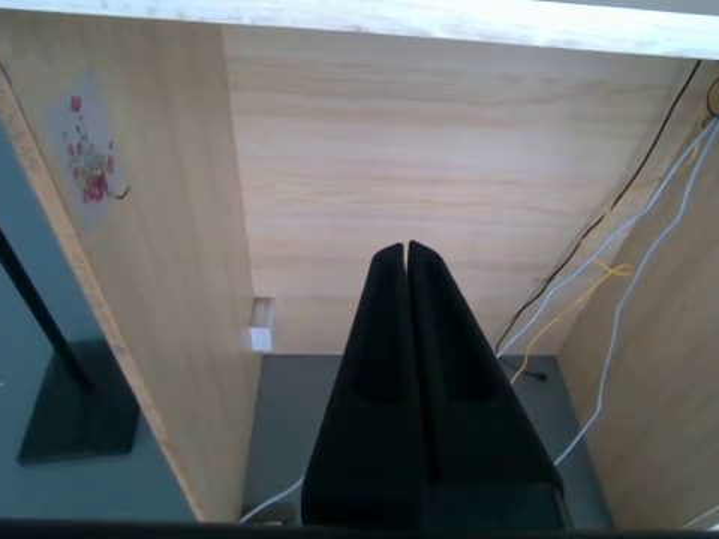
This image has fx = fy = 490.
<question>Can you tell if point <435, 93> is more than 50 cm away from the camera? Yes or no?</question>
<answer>Yes</answer>
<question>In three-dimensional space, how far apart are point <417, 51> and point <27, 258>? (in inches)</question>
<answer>Around 41.5 in</answer>
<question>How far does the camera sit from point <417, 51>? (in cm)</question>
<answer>Around 72.2 cm</answer>
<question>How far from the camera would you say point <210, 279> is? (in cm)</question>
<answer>Around 67.0 cm</answer>
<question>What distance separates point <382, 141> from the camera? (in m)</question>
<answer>Around 0.818 m</answer>
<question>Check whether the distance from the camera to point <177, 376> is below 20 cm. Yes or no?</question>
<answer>No</answer>
